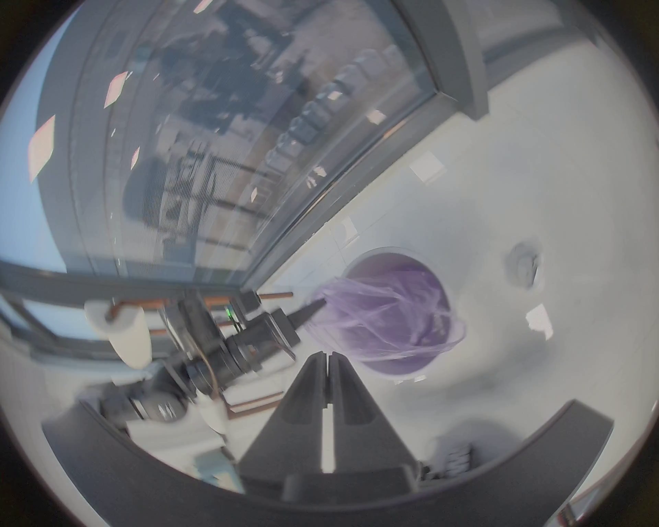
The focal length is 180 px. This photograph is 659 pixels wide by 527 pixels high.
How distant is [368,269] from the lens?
0.364 metres

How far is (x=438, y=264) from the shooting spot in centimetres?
44.5
